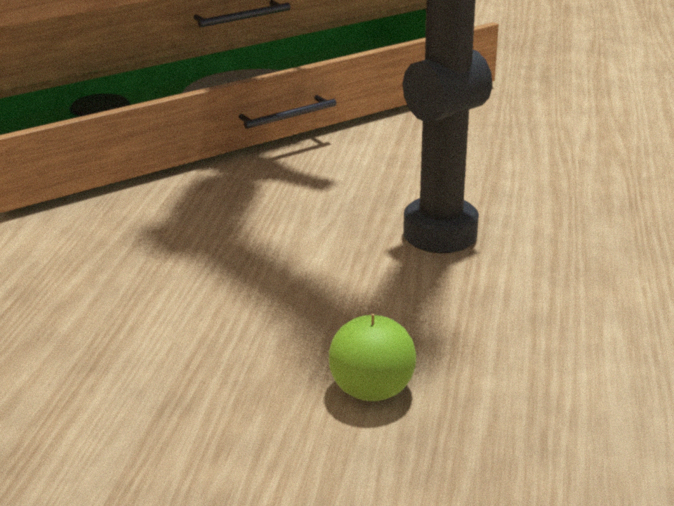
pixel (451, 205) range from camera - 112.7 cm
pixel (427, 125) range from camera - 108.9 cm
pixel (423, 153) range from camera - 111.4 cm
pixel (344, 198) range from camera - 126.2 cm
